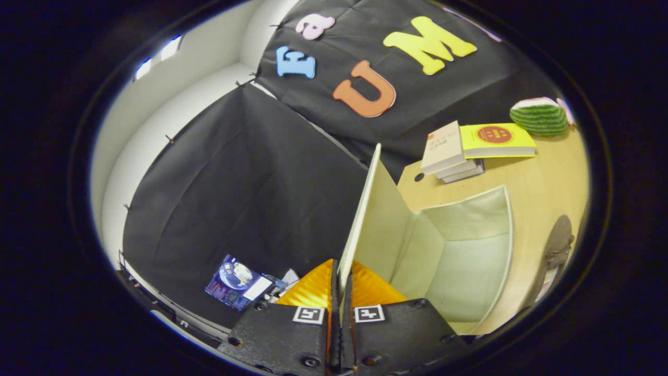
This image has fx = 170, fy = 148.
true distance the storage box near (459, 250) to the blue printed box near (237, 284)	118 centimetres
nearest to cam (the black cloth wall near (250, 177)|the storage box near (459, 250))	The storage box
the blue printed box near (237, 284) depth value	80 centimetres
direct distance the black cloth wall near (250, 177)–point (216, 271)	76 centimetres
